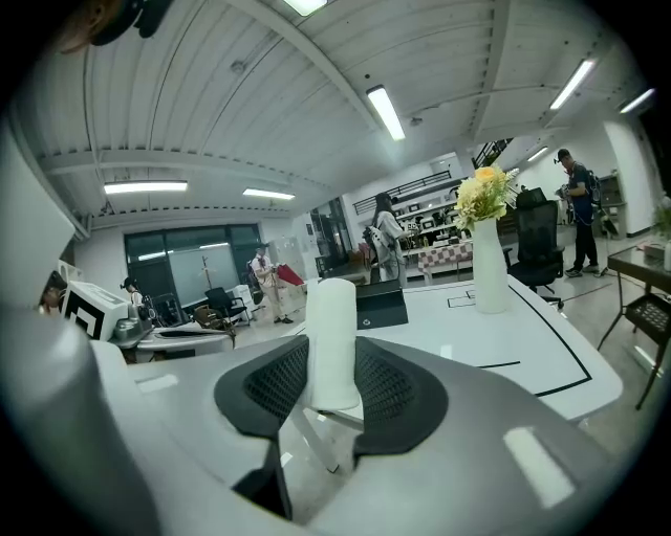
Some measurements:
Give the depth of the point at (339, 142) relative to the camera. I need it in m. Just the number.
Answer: 2.41
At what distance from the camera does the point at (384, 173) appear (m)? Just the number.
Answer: 3.65
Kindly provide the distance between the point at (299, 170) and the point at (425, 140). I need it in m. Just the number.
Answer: 2.81
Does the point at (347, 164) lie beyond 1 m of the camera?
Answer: Yes
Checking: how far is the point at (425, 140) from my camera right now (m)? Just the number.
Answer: 2.63
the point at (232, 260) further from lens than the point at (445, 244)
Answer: Yes
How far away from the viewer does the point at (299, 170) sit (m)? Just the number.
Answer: 3.01
